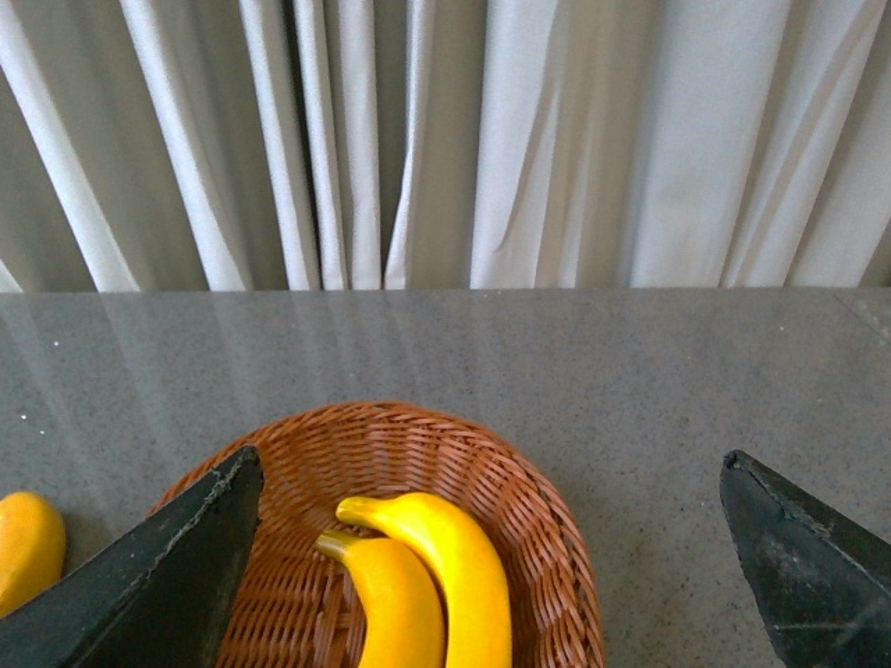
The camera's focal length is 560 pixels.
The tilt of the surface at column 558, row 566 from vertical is 25°.
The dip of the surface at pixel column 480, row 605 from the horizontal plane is 7°.
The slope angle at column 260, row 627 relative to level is 5°.
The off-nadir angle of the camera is 58°.
